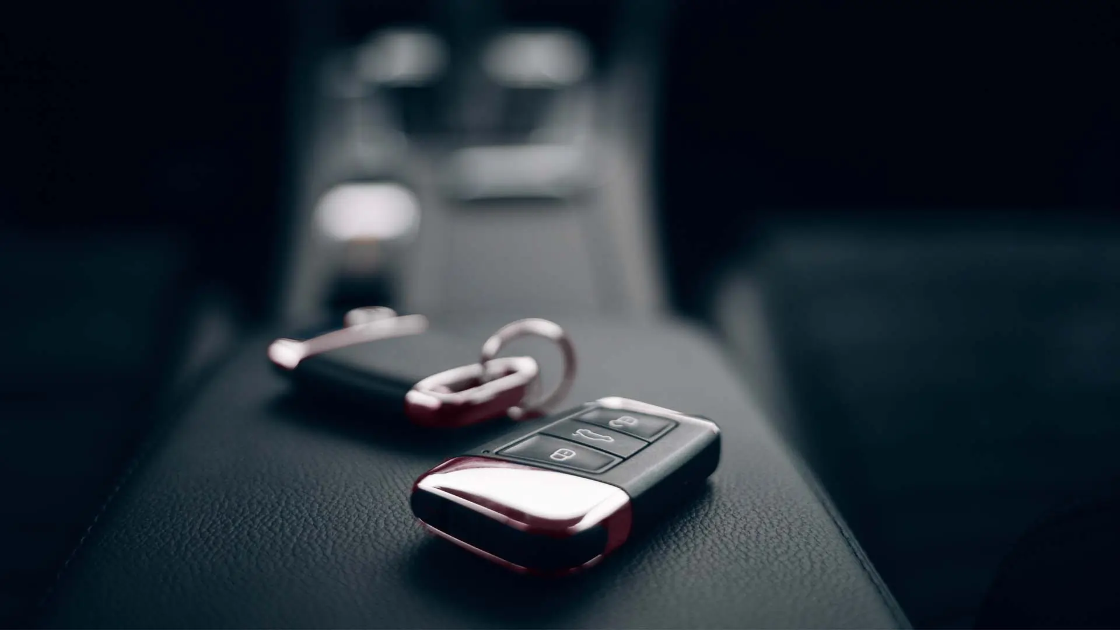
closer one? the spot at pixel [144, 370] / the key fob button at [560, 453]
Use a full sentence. Looking at the spot at pixel [144, 370] and the key fob button at [560, 453], what sits nearer the lens is the key fob button at [560, 453].
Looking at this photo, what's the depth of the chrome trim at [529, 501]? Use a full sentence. From the viewpoint of this photo, the chrome trim at [529, 501] is 167 millimeters away.
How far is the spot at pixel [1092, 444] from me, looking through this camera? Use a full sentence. The camera's distance to the spot at pixel [1092, 444] comes out to 334 millimeters.
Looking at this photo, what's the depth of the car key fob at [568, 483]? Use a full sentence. Looking through the camera, the car key fob at [568, 483] is about 173 millimeters away.
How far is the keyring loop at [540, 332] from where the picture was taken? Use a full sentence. The distance between the lens and the keyring loop at [540, 332] is 245 millimeters.
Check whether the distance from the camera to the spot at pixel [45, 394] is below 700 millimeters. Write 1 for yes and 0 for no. 1
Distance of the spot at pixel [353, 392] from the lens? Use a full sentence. The z-distance from the camera to the spot at pixel [353, 392] is 228 millimeters.
